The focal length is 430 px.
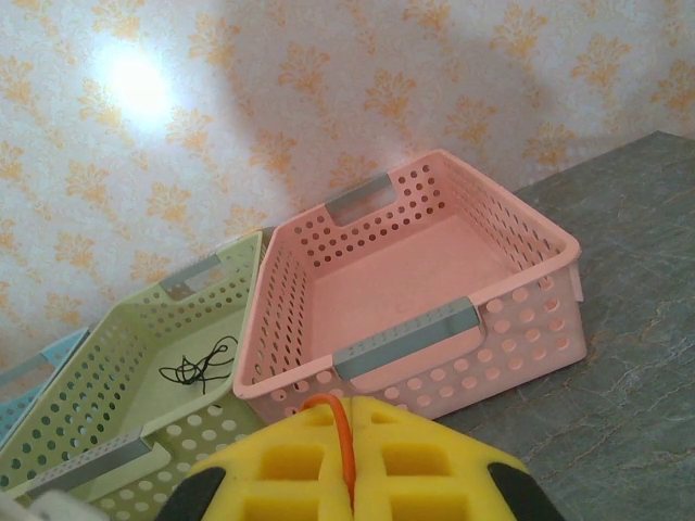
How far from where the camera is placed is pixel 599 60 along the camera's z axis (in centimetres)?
43.9

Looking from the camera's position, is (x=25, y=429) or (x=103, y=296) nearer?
(x=25, y=429)

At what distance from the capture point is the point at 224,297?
530mm

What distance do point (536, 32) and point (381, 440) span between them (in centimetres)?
47.7

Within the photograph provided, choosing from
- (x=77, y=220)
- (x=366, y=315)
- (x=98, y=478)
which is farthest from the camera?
(x=77, y=220)

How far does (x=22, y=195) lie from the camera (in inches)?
19.61

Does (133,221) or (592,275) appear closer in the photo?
(592,275)

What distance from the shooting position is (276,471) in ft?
0.234

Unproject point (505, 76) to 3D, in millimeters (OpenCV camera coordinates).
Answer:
(162, -191, 445)

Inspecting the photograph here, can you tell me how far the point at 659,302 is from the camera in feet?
0.886

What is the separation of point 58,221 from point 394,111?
0.424m

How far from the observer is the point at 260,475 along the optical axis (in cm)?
6.5

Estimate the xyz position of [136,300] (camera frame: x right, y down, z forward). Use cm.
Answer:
(-26.4, 5.3, 51.8)

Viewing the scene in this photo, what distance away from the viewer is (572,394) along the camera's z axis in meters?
0.243

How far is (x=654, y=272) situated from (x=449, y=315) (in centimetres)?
18.0

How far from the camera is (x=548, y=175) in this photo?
0.488m

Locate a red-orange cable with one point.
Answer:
(344,445)

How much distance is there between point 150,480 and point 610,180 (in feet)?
1.552
